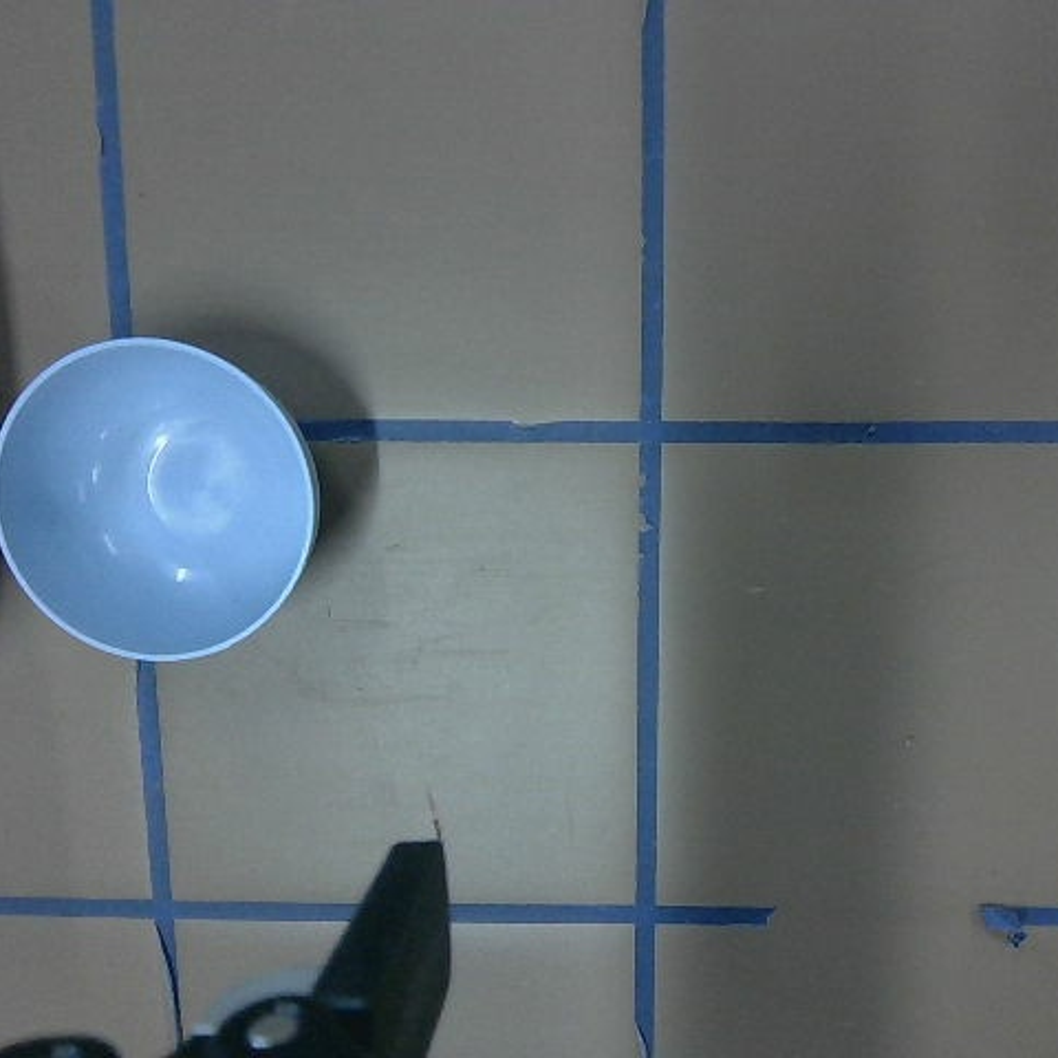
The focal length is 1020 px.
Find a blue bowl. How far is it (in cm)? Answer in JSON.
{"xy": [155, 494], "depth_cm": 47.6}
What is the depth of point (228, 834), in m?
0.51
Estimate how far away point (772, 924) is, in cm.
50.9
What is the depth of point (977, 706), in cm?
48.9
